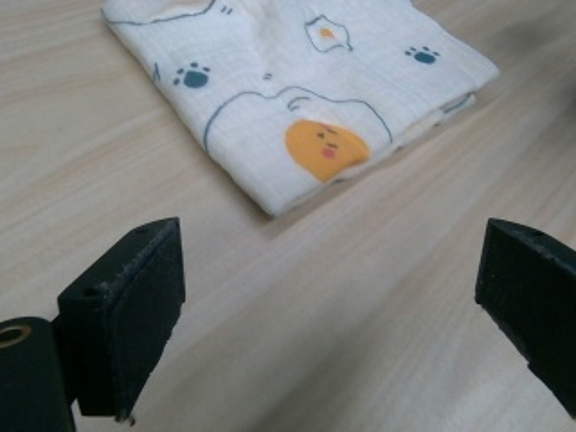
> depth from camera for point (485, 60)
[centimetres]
20.4
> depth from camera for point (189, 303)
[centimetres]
13.0
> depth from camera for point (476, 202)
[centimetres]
17.1
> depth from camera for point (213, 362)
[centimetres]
12.1
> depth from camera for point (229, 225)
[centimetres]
14.7
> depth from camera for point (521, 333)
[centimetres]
7.8
